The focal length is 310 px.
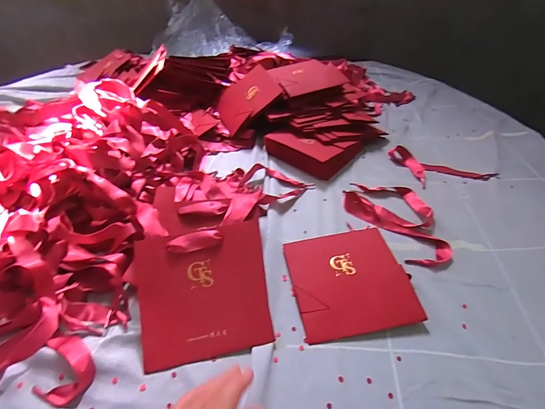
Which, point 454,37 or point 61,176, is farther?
point 454,37

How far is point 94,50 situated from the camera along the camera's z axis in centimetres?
121.4

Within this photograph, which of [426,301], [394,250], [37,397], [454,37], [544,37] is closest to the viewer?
[37,397]

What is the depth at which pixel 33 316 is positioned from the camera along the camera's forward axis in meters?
0.337

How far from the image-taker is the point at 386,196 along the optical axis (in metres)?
0.538

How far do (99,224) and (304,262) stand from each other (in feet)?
0.936

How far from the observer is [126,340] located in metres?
0.333

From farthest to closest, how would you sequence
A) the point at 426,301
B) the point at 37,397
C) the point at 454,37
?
the point at 454,37 > the point at 426,301 > the point at 37,397

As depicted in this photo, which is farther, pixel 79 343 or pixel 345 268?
pixel 345 268

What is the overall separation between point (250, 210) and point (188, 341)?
0.166 metres

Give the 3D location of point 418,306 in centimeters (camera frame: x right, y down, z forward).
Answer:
(16.9, 11.8, 36.4)

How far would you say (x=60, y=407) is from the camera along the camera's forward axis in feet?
0.945

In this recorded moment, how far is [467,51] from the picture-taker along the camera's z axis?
141.7 centimetres

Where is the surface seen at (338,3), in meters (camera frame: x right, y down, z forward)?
(0.283, -0.864, 1.347)

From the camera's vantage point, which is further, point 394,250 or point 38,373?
point 394,250

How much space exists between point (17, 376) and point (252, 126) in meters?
0.527

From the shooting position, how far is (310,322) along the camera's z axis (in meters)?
0.359

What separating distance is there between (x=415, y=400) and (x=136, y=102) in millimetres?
582

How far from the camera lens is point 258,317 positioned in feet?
1.127

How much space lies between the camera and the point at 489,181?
56.9 cm

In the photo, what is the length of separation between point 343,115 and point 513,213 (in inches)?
13.38

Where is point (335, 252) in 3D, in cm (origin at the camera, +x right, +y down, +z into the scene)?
(8.5, 6.5, 42.5)

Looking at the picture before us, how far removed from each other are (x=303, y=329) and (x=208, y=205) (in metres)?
0.190
